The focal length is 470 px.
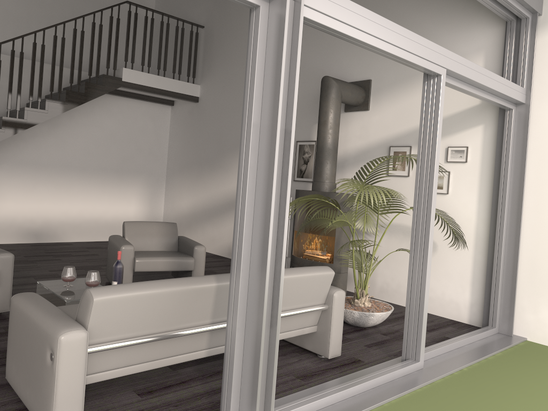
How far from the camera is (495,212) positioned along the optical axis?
464 centimetres

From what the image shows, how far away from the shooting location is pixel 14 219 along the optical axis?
7.71 meters

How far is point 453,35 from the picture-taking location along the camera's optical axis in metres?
5.15

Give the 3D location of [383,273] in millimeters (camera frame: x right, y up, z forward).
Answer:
(1304, -1026, 5652)

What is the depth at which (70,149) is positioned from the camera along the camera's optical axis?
8240 millimetres

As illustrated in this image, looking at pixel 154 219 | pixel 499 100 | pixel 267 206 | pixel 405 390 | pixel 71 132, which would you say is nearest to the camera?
pixel 267 206

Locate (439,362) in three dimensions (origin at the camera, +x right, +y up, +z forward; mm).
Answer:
(1267, -1342, 3628)

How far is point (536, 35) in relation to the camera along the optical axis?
445cm

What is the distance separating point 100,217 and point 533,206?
7018mm

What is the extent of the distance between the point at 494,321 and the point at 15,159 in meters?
7.24

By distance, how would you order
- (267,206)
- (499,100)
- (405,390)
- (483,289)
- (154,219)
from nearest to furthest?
(267,206) → (405,390) → (499,100) → (483,289) → (154,219)

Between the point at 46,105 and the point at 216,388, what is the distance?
18.4 ft

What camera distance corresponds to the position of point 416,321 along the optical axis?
3.48 metres

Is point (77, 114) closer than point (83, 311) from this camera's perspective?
No

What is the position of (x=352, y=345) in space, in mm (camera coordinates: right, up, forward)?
(655, -1313, 3934)

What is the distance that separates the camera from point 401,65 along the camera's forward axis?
5613 millimetres

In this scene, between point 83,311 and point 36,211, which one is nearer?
point 83,311

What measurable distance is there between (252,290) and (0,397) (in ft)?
5.13

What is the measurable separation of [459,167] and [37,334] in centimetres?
423

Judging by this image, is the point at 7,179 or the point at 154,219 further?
the point at 154,219

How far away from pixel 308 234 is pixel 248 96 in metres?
3.83

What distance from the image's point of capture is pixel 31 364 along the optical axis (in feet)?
7.87

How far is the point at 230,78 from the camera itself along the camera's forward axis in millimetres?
8095
